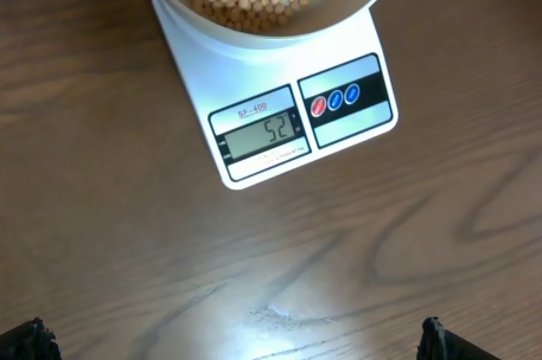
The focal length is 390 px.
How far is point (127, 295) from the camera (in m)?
0.308
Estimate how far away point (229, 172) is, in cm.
29.3
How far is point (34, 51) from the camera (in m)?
0.285
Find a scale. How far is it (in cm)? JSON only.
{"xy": [293, 101], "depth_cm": 29.2}
